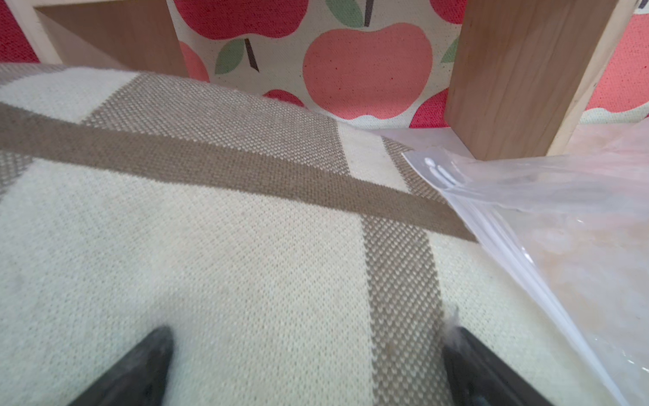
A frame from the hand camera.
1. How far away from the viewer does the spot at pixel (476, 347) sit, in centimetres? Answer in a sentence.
Relative to the camera, the spot at pixel (476, 347) sits at a depth of 7.7 centimetres.
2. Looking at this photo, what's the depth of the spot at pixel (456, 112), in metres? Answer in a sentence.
The distance between the lens and the spot at pixel (456, 112) is 0.405 metres.
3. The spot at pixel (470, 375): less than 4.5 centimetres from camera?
no
